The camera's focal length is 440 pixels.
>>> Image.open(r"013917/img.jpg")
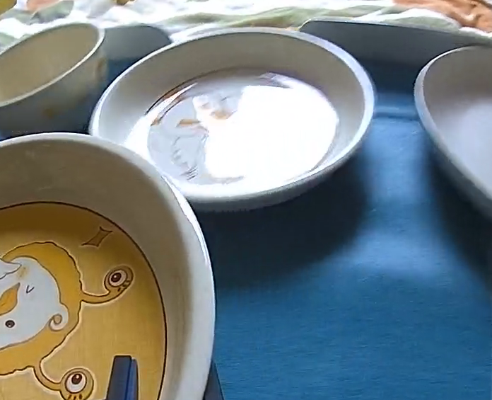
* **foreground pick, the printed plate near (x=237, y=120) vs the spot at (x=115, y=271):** the spot at (x=115, y=271)
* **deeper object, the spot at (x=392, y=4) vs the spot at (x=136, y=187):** the spot at (x=392, y=4)
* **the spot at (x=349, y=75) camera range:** 11 inches
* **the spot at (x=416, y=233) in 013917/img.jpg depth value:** 9 inches
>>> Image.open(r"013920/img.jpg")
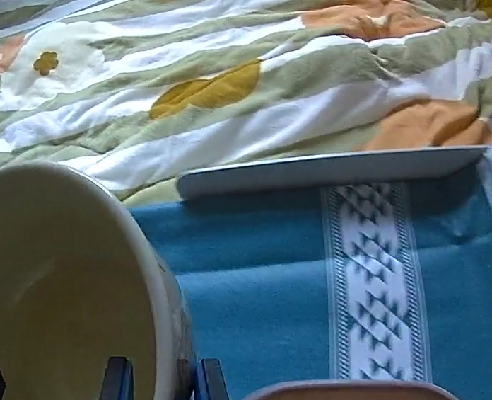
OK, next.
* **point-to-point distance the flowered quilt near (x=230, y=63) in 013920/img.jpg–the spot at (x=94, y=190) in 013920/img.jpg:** 27 inches
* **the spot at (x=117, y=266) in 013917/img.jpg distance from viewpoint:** 6 inches
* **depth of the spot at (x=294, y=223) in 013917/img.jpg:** 9 inches
